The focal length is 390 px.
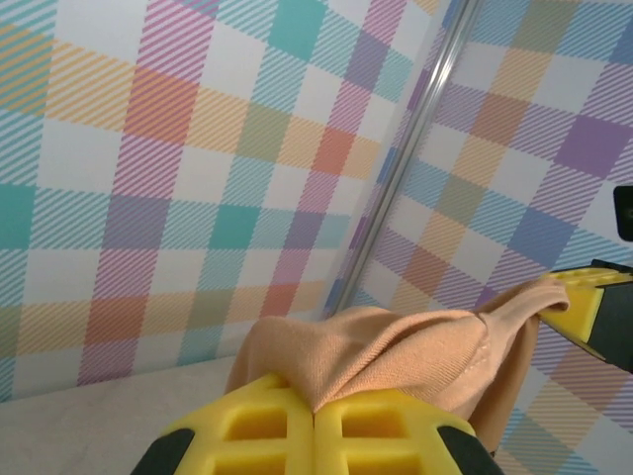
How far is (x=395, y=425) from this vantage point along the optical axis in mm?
67

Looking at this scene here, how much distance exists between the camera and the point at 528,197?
728 mm

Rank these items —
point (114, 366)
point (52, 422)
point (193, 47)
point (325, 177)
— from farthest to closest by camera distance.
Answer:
point (325, 177), point (114, 366), point (52, 422), point (193, 47)

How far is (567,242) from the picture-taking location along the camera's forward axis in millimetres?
681

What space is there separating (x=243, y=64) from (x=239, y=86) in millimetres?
31

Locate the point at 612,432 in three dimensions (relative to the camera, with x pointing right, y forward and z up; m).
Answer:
(0.494, 0.630, -0.317)

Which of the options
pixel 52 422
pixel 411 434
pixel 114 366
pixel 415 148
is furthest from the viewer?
pixel 415 148

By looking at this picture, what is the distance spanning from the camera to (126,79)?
1.585ft

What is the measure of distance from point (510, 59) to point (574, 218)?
330mm

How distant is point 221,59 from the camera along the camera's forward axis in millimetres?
547

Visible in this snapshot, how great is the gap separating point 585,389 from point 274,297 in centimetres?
60.3

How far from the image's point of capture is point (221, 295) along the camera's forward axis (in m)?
0.76

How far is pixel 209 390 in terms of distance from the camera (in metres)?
0.73

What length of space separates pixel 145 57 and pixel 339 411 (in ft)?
1.76

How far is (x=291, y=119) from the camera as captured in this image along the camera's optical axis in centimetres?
67.3

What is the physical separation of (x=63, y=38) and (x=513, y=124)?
0.74 meters

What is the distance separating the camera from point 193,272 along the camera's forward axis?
0.69 m

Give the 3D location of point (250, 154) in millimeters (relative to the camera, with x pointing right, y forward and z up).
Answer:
(-101, 654, 141)

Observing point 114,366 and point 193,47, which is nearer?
point 193,47

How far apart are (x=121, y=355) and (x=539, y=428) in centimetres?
76.6

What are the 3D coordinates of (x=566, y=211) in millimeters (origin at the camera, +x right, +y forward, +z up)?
(453, 683, 49)

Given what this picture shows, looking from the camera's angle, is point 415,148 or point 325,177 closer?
point 325,177
